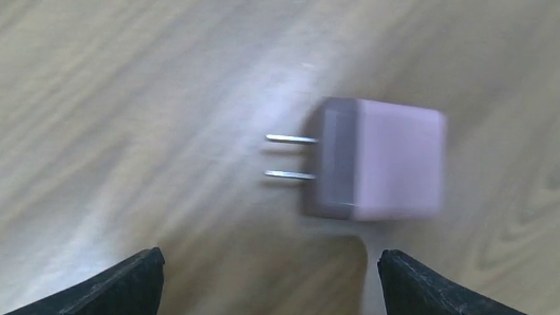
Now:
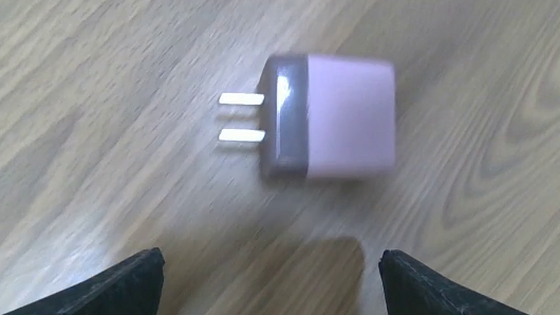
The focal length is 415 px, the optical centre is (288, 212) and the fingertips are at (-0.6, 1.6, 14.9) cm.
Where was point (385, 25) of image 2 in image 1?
[433, 67]
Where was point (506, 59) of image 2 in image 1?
[550, 106]
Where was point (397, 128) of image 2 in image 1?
[443, 176]
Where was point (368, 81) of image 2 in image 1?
[419, 130]
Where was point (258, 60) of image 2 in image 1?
[307, 97]
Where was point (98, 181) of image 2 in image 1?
[142, 208]
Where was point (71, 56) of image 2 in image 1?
[124, 85]
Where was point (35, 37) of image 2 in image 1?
[89, 65]
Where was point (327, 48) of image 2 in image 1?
[374, 87]
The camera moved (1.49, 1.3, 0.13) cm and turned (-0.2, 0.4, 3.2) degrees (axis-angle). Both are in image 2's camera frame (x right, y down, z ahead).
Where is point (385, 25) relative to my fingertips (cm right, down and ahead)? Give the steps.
In image 1: (433, 67)
Lens distortion: small
With the camera's turn undone = (433, 67) rotated by (0.2, -0.4, -3.2) degrees = (422, 58)
Parallax in x = 422 - 385 = 37 px
Pixels from centre = 422 - 288 = 134 px
Depth = (focal length × move right - pixels from centre × move ahead) / parallax = (415 × 1.49 - 134 × 0.13) / 37 = (618.35 - 17.42) / 37 = 600.93 / 37 = 16.2 cm
Right of the camera = (x - centre x) × depth / focal length = (385 - 288) × 16.2 / 415 = 3.8 cm
Down from the camera = (y - centre y) × depth / focal length = (25 - 212) × 16.2 / 415 = -7.3 cm
Offset = (right, down, depth) - fingertips = (3.8, -7.3, 16.2) - (-0.6, 1.6, 14.9) = (4.4, -8.9, 1.3) cm
Between the fingers? no
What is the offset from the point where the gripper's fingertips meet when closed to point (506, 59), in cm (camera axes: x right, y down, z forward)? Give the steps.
In image 1: (550, 106)
Lens distortion: small
With the camera's turn undone = (550, 106) rotated by (0.2, -0.4, -3.2) degrees = (540, 91)
Parallax in x = 540 - 506 = 34 px
Pixels from centre = 540 - 288 = 252 px
Depth = (focal length × move right - pixels from centre × move ahead) / parallax = (415 × 1.49 - 252 × 0.13) / 34 = (618.35 - 32.76) / 34 = 585.59 / 34 = 17.2 cm
Right of the camera ≈ 9.2 cm
Down from the camera ≈ -6.4 cm
Offset = (right, down, depth) - fingertips = (9.2, -6.4, 17.2) - (-0.6, 1.6, 14.9) = (9.8, -8.0, 2.3) cm
Between the fingers? no
